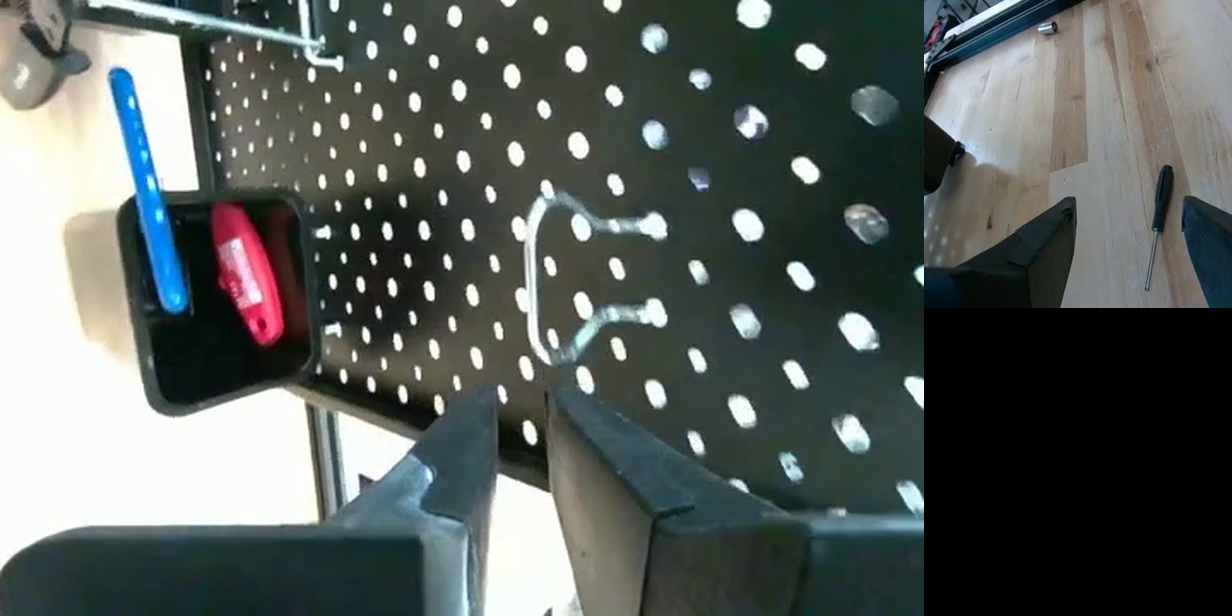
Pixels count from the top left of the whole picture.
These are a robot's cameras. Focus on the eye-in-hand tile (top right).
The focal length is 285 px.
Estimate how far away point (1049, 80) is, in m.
0.386
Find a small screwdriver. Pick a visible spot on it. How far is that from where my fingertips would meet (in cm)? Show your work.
Where the fingertips would meet: pixel (1133, 210), depth ~ 11.0 cm
Small screwdriver: pixel (1157, 219), depth ~ 21.6 cm
Ahead = object depth - fingertip depth = 21.6 - 11.0 = 10.6 cm
Right of the fingertips ~ 2.7 cm
Down from the fingertips ~ 2.5 cm
Straight-line distance = sqrt(ahead**2 + right**2 + down**2) = sqrt(10.6**2 + 2.7**2 + 2.5**2) = 11.2 cm
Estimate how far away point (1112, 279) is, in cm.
20.9
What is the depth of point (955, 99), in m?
0.471
